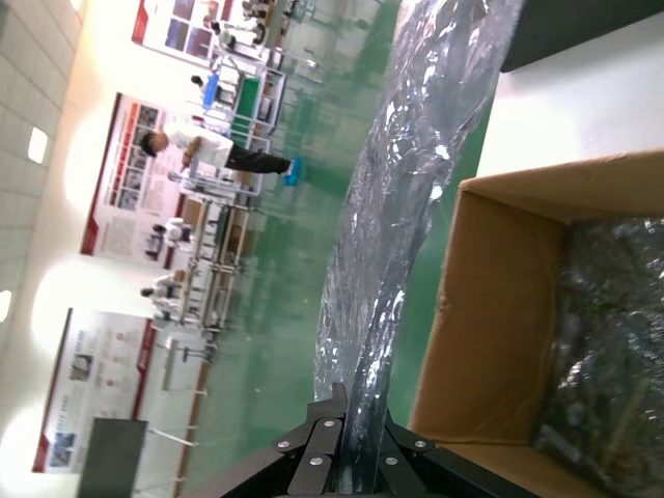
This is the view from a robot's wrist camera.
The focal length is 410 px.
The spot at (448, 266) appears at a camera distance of 35.8 centimetres.
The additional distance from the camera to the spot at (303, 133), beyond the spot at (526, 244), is 410.7 centimetres.
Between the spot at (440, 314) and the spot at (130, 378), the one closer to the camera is the spot at (440, 314).
